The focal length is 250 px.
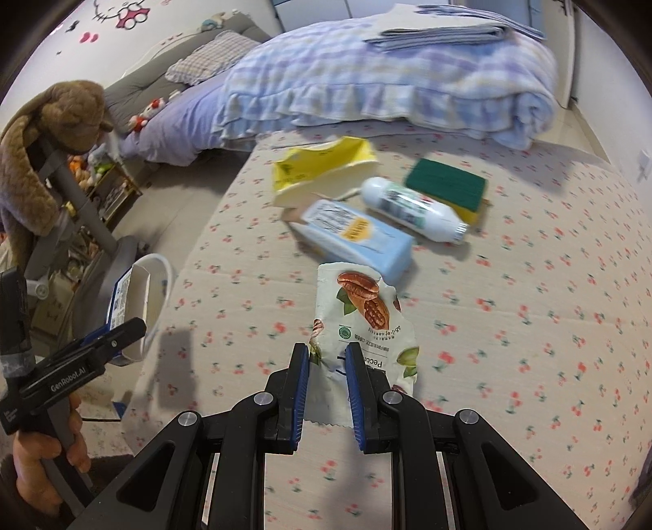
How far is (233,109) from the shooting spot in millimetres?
394

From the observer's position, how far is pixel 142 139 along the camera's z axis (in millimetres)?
878

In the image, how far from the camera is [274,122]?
1.338ft

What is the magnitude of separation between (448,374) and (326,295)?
126 mm

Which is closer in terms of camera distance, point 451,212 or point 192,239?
point 451,212

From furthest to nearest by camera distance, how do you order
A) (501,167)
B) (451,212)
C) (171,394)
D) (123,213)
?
(123,213) > (501,167) > (171,394) > (451,212)

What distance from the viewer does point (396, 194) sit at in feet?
0.753

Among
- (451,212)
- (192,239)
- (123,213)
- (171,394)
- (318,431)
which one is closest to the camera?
(318,431)

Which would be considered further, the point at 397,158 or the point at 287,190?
the point at 397,158

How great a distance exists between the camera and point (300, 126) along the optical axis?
38.2 centimetres

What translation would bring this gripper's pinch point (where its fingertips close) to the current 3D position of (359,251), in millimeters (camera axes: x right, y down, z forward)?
(25, -66, 78)

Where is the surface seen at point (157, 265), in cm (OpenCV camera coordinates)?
(-31.0, -3.9, 37.8)

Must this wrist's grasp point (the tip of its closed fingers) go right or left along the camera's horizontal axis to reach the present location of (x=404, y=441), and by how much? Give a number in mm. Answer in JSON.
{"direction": "right", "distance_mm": 19}

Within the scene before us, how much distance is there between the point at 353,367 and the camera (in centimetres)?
9.5

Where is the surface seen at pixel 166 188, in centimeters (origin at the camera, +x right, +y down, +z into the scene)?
(-93.5, -56.9, 115.4)

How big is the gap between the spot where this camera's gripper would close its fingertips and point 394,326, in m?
0.040

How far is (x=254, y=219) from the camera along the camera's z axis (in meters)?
0.315

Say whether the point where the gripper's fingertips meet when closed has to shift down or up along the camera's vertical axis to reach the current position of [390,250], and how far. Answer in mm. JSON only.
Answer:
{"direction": "up", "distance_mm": 66}

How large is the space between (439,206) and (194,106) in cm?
86.3

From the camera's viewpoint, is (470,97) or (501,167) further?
(501,167)

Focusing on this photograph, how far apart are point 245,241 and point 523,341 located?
0.322 meters

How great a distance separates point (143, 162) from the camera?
1.313 meters

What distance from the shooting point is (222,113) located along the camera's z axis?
0.437 m

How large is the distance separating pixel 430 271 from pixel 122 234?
64.09 inches

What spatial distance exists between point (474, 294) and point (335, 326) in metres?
0.151

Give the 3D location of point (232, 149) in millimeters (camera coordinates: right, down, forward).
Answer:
(-254, -363, 556)

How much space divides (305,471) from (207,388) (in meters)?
0.128
